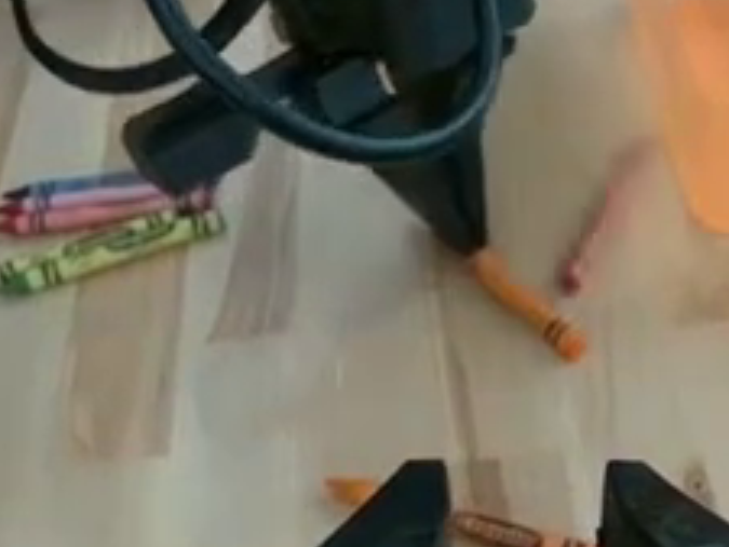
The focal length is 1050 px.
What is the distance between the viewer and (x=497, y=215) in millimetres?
420

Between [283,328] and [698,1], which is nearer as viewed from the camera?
[283,328]

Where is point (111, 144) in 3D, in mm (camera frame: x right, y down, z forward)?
(-110, -56, 482)

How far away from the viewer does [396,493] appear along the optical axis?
3.76 inches

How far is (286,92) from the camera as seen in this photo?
34.3 cm

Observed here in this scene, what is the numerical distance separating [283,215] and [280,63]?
0.094 m

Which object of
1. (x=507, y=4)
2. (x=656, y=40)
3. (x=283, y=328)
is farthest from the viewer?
(x=656, y=40)

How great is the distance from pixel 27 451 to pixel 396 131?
0.166 m

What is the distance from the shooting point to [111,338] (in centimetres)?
40.0

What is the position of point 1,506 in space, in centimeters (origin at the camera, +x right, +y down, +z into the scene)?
(-11.9, 7.7, 35.3)

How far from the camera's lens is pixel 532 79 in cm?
48.0

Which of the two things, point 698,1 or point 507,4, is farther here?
point 698,1

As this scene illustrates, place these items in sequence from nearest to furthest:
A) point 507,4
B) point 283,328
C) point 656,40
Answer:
point 507,4 → point 283,328 → point 656,40

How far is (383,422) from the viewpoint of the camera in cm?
35.6

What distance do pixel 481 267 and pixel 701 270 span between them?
8.2cm

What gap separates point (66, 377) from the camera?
1.276 ft

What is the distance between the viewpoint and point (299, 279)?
408mm

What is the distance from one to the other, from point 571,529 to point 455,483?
0.132 feet

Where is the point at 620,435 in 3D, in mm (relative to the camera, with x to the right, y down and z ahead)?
(85, 53, 340)

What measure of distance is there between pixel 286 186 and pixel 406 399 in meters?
0.127

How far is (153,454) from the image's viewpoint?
36.0cm

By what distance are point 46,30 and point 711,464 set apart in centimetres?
39.9
